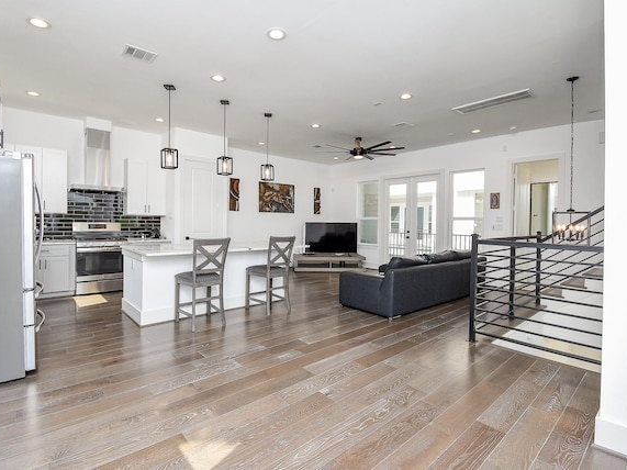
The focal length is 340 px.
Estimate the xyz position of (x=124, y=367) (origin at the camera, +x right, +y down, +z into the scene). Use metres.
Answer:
(-1.51, 1.06, 2.68)

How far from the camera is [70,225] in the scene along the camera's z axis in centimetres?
552

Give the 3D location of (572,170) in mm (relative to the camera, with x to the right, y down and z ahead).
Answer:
(4191, -1040, 5569)

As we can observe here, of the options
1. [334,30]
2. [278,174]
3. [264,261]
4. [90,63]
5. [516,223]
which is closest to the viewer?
[334,30]

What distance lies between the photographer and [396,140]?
6662 mm

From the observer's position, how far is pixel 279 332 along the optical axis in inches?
142

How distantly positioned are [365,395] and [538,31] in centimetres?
328

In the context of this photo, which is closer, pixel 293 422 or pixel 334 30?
pixel 293 422

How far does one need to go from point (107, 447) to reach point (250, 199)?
6.49m

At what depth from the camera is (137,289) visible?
12.7 ft

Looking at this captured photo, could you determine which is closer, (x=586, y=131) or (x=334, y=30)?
(x=334, y=30)

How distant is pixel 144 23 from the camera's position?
2817mm

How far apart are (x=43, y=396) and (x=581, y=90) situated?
611 cm

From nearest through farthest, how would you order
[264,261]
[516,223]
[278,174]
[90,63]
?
1. [90,63]
2. [264,261]
3. [516,223]
4. [278,174]

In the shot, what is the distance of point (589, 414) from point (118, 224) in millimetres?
6538

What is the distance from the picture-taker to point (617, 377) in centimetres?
183

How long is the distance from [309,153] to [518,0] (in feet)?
18.4

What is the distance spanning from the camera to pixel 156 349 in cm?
305

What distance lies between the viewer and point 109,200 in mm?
5872

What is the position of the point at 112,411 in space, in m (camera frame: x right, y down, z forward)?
(-1.24, 1.09, 2.07)

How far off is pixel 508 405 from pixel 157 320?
342cm

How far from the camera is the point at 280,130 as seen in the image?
600 centimetres

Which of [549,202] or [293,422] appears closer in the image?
[293,422]
